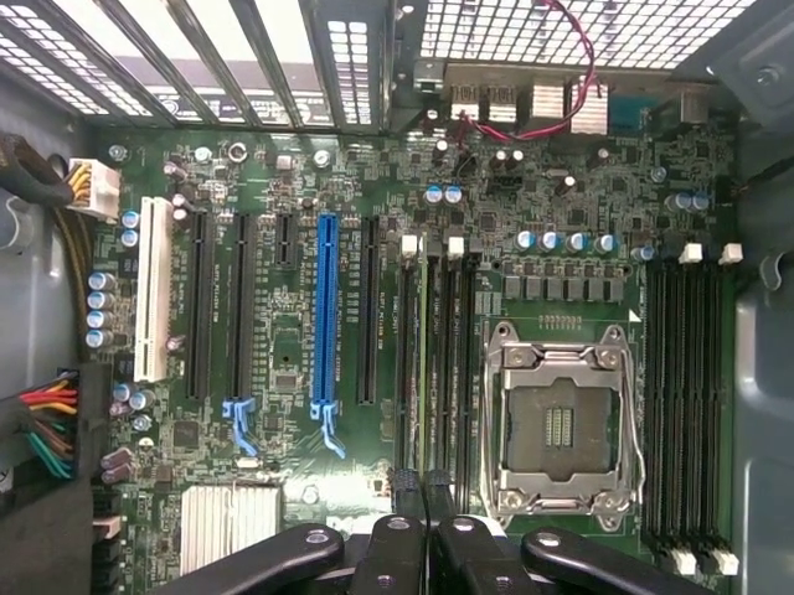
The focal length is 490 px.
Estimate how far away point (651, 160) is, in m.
0.25
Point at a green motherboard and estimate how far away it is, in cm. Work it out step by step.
Pixel: (434, 260)
Endpoints: (113, 362), (730, 357)
Size in pixels = sqrt((730 - 113)^2 + (362 - 357)^2) = 617 px
Physical size: about 30.9 cm
Distance = focal length * physical size / size in pixels = 490 * 30.9 / 617 = 24.5 cm
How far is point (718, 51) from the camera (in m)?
0.20
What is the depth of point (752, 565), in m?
0.24
